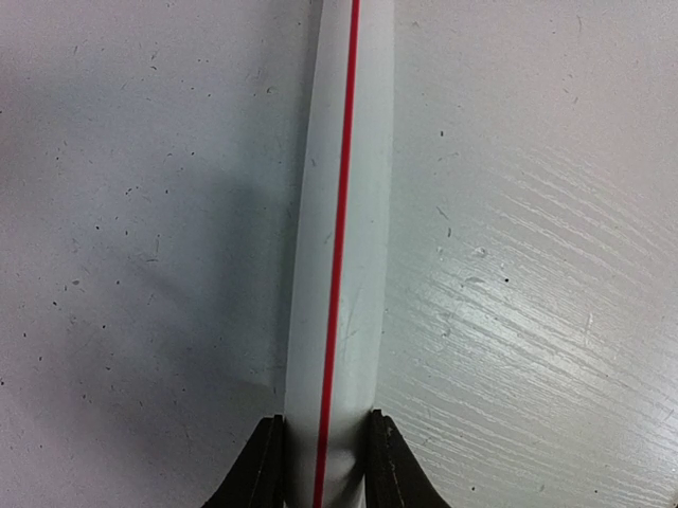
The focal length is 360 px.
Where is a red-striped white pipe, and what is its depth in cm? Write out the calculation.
Pixel: (340, 270)
Edge pixels: (297, 250), (386, 257)
Apparent size = sqrt((386 - 297)**2 + (257 - 250)**2) = 89 px
Actual size ~ 2.8 cm
Depth = focal length * actual size / apparent size = 360 * 2.8 / 89 = 11.3 cm
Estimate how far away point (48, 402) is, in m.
0.120
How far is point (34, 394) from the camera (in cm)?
12.1
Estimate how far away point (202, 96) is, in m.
0.125
